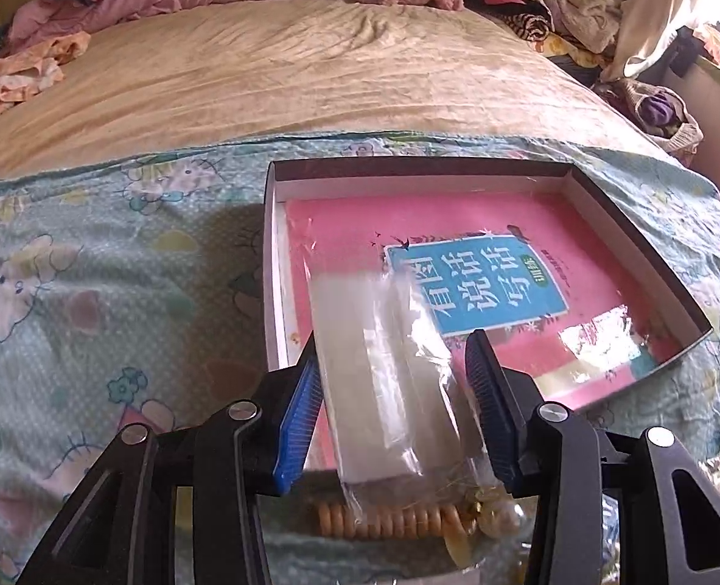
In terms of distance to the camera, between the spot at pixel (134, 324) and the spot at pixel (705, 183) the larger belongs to the spot at pixel (705, 183).
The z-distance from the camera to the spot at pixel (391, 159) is 29.1cm.
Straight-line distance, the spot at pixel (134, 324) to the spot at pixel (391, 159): 23.0cm.
